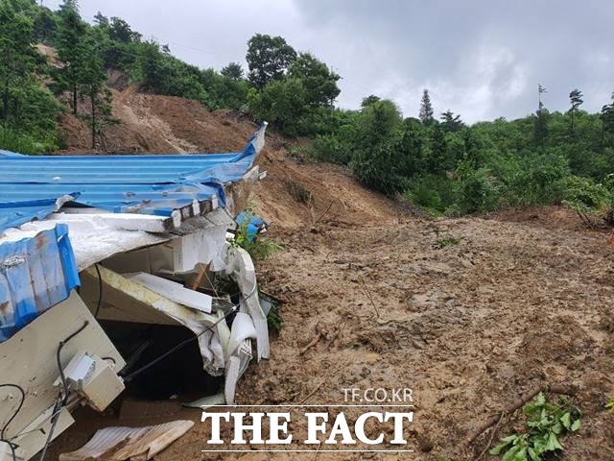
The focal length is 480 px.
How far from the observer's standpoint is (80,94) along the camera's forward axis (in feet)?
42.2

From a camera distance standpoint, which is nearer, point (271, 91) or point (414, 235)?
point (414, 235)

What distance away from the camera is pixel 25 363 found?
2.62 m

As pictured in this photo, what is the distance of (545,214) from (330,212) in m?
5.54

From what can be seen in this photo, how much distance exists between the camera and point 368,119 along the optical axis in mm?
19875

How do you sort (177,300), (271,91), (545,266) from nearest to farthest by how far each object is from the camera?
(177,300)
(545,266)
(271,91)

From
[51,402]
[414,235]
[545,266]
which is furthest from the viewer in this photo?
[414,235]

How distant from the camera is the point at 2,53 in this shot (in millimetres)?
10156

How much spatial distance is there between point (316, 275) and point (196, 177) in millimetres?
2797

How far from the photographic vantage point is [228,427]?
3.44 meters

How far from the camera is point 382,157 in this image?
17594mm

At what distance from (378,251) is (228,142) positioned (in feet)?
36.3

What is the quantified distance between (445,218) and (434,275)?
691 centimetres

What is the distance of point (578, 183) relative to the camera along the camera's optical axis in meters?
12.7

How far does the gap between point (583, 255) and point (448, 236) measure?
231 cm

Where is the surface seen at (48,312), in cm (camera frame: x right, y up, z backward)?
(-144, -46, -266)

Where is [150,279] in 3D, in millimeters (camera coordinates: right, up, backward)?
(-1160, -365, -3531)

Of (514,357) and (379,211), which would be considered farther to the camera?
(379,211)

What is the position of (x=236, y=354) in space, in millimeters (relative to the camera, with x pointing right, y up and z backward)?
(-556, -980, -3766)

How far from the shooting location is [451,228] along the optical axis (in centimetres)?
971

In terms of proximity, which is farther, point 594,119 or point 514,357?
point 594,119

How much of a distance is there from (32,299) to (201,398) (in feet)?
6.63

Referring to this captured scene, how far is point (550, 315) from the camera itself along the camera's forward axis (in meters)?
4.52
